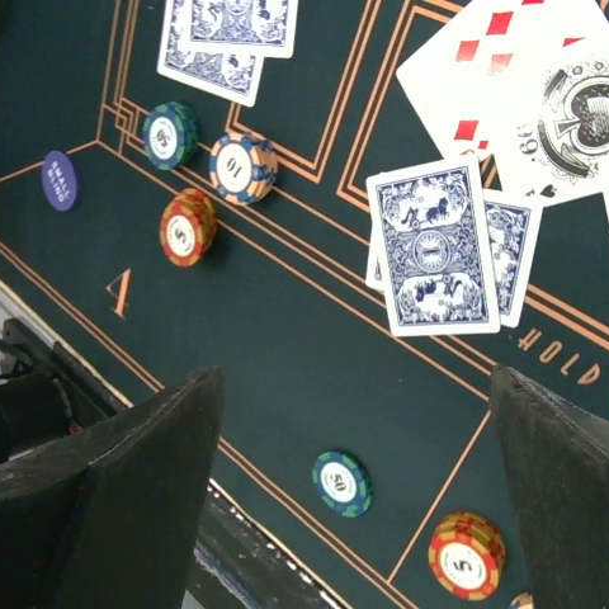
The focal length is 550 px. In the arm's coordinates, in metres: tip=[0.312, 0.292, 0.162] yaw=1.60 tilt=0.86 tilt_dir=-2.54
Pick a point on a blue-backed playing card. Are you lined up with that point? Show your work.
Blue-backed playing card: at (428, 209)
Where the gripper would land if it went straight down: (513, 333)
Offset right in the image ≈ -0.044 m
Offset up in the image ≈ 0.061 m
Image right, in the arm's axes = (cos(yaw), sin(yaw)) = (cos(1.60), sin(1.60)) = (-0.029, 1.000)
Image up, in the arm's axes = (-sin(yaw), cos(yaw)) = (-1.000, -0.029)
Move = offset right · image right + offset up · image up = -0.044 · (-0.029, 1.000) + 0.061 · (-1.000, -0.029) = (-0.060, -0.046) m
Target = tip + move = (0.312, 0.292) + (-0.060, -0.046) = (0.252, 0.246) m
Distance to move = √((-0.060)² + (-0.046)²) = 0.076 m
Lined up (within 0.02 m)? 0.076 ≥ 0.02, so no
